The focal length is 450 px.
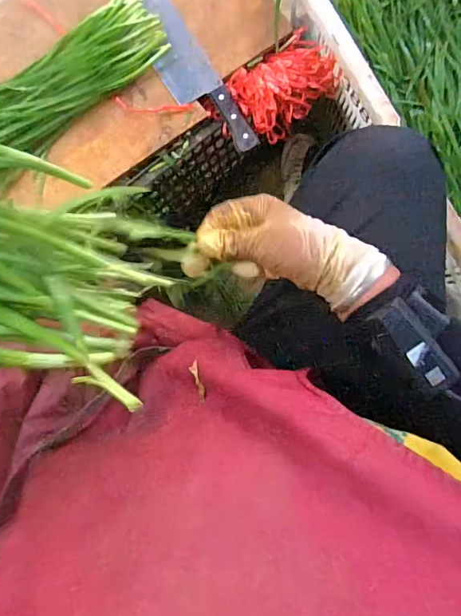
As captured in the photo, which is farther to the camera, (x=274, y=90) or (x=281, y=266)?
(x=274, y=90)

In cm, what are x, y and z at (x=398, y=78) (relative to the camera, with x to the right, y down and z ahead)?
(25.8, -35.6, 64.2)

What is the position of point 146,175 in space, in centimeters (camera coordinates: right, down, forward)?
(-11.6, -19.0, 61.0)

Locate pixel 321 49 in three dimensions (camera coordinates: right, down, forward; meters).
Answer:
(0.130, -0.371, 0.596)

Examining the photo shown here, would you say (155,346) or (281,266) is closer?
(281,266)

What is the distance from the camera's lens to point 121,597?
0.717 ft

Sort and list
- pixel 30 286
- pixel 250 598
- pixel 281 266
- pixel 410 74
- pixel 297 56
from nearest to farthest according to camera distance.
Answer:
pixel 250 598, pixel 30 286, pixel 281 266, pixel 297 56, pixel 410 74

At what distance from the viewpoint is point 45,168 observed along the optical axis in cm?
27.3

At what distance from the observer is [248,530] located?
0.240 metres

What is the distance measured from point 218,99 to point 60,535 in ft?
1.731

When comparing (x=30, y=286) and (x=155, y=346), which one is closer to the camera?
(x=30, y=286)

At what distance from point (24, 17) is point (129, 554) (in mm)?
675

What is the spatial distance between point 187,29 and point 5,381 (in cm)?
51.5

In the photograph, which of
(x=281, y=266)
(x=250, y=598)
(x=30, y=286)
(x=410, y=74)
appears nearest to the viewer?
(x=250, y=598)

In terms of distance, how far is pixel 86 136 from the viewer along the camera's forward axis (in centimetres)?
59.8

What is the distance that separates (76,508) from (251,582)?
0.113 m

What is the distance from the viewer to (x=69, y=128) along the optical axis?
59.7 cm

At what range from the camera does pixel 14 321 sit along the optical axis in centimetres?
24.0

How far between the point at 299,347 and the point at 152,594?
0.841 feet

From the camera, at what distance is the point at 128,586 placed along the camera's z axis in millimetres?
222

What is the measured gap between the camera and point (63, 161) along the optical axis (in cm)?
59.6

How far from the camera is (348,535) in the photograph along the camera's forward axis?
22.7 centimetres

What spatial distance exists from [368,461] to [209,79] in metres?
0.543
